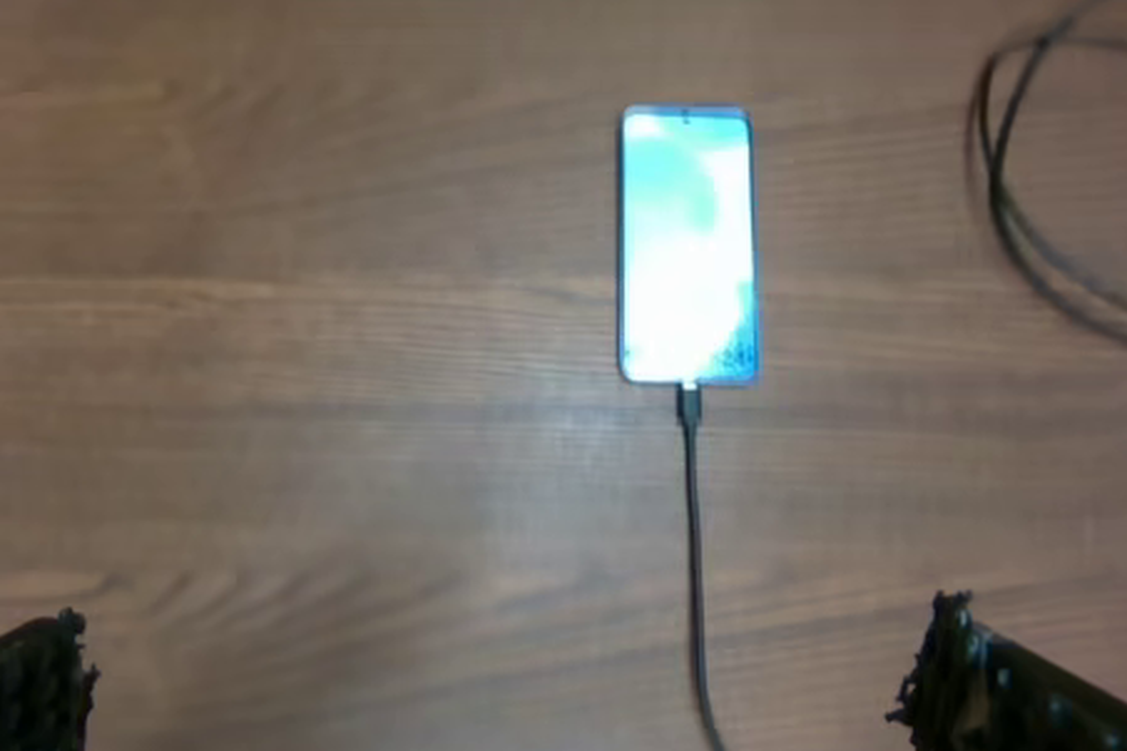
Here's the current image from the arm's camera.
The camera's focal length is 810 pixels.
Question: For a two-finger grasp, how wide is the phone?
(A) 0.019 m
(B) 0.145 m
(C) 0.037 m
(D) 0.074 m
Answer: (D)

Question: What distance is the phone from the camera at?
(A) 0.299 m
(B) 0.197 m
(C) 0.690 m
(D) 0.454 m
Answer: (D)

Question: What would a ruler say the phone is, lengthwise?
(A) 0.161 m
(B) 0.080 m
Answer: (A)

